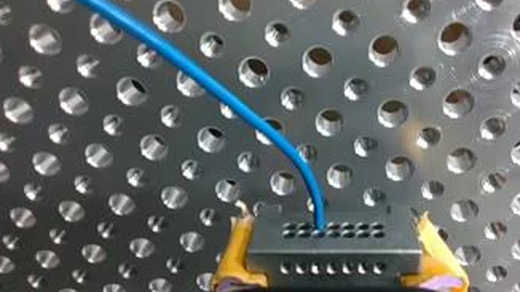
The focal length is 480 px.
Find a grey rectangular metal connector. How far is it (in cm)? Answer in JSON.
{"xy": [359, 254], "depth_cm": 11.2}
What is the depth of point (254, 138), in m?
0.158
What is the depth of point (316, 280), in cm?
11.4
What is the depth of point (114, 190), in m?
0.172
